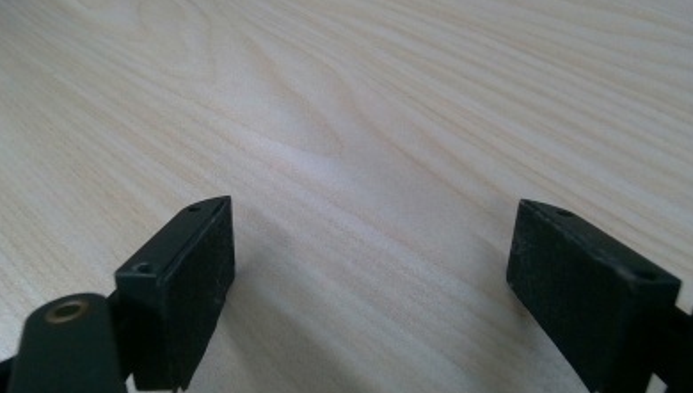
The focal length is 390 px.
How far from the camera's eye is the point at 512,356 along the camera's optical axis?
97 mm

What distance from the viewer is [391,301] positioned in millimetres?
102

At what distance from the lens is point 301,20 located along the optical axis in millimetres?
155

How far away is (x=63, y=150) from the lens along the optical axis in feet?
0.403

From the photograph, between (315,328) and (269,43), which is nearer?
(315,328)

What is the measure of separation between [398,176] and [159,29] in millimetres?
115

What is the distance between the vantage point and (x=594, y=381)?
0.067 meters

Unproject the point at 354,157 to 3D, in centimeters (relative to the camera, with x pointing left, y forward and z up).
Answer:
(-0.3, 12.4, 1.3)

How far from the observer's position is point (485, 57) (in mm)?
148

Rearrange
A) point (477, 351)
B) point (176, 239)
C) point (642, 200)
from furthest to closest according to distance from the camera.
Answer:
point (642, 200) > point (477, 351) > point (176, 239)

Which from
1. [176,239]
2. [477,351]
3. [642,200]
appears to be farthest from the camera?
[642,200]

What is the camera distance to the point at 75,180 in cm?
11.8

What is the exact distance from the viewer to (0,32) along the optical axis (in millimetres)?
150

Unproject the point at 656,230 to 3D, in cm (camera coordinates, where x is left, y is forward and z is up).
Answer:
(-9.0, 11.5, -1.0)

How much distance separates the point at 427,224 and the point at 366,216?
1.8 cm

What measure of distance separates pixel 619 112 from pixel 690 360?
0.350ft

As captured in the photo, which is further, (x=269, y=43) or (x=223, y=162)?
(x=269, y=43)

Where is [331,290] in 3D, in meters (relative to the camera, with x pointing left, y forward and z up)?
(0.004, 0.103, -0.025)

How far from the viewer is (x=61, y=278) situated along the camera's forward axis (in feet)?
0.337

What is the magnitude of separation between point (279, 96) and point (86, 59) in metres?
0.078

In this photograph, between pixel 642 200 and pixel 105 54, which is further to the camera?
pixel 105 54

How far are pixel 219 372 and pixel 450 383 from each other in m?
0.056

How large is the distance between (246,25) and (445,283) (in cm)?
12.4
